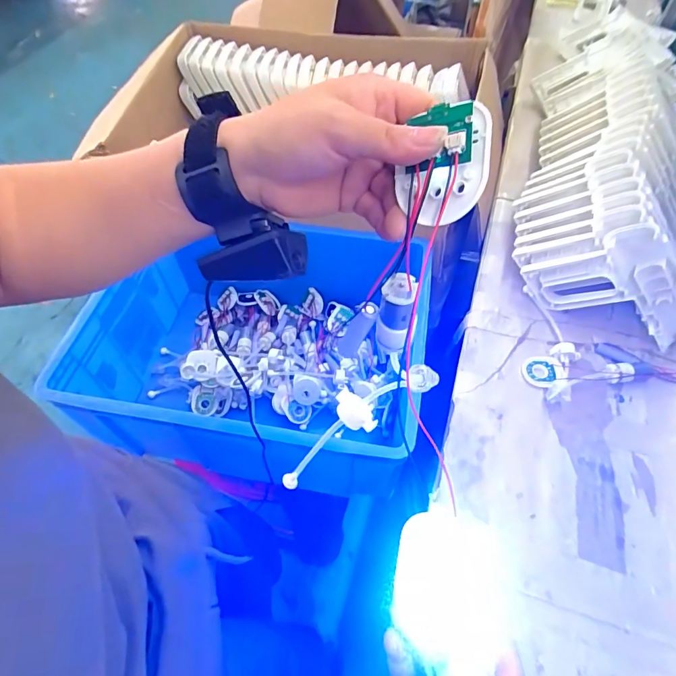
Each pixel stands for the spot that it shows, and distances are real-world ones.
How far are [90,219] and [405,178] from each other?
0.192m

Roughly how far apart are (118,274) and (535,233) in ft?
2.000

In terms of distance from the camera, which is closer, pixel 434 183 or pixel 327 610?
pixel 434 183

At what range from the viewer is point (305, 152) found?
0.704ft

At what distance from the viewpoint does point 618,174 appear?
24.26 inches

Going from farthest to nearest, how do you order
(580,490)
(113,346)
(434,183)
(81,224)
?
(113,346)
(580,490)
(81,224)
(434,183)

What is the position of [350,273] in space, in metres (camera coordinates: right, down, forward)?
(0.025, -0.128, 0.866)

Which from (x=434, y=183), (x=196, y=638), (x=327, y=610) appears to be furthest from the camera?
(x=327, y=610)

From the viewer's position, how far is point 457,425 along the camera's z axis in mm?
577

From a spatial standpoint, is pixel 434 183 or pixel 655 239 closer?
pixel 434 183

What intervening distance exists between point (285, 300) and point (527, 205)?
1.675 feet

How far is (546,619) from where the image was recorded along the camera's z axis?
46.1cm

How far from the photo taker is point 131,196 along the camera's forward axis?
25.9cm

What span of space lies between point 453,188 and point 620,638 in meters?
0.512

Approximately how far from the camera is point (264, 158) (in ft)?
0.749

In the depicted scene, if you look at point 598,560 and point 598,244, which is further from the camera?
point 598,244

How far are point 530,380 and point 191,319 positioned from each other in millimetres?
744

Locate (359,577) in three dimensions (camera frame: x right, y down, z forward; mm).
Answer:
(55, 617, 1126)

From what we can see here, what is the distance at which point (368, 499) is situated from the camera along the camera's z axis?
118.8 centimetres

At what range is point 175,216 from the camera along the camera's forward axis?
0.263 metres

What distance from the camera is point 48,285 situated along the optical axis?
0.292 metres

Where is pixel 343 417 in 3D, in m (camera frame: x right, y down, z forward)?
(0.004, 0.068, 0.374)

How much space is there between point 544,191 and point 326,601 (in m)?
1.050
